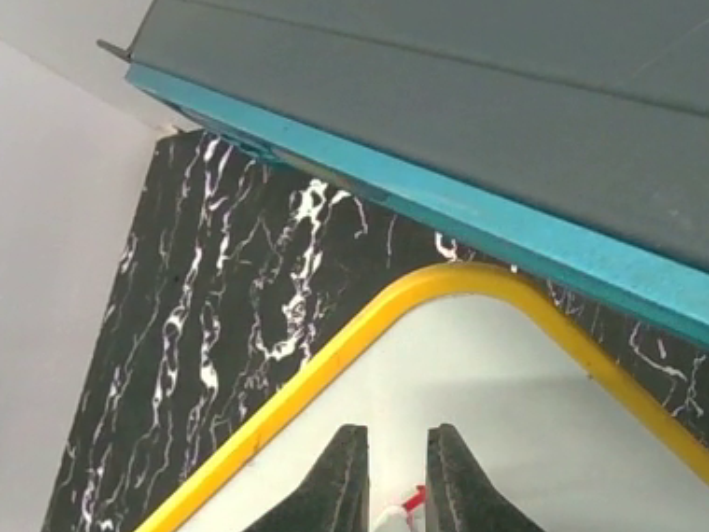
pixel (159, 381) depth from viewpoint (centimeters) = 67.5
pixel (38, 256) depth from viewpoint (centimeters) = 76.5
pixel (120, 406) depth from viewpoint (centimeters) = 69.8
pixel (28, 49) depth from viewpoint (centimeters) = 75.5
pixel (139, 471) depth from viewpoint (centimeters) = 64.9
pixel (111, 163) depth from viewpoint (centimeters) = 82.1
